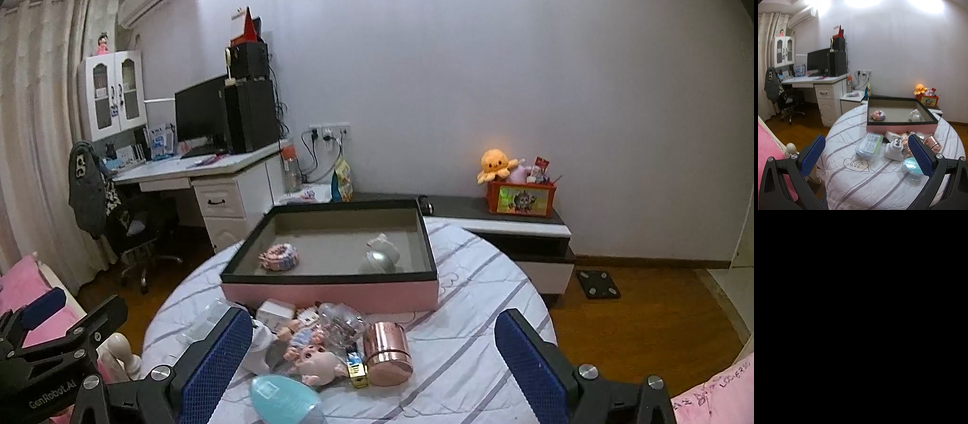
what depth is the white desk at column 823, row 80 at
114.6cm
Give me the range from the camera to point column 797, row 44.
158.8cm
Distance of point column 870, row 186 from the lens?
16.8cm
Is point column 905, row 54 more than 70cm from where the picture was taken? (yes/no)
Yes
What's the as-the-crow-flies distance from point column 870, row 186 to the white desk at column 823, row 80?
120.2cm
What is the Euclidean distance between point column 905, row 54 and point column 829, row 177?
156.1cm
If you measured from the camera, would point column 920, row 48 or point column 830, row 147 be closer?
Point column 830, row 147
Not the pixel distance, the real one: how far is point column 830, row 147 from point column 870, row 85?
138.6cm
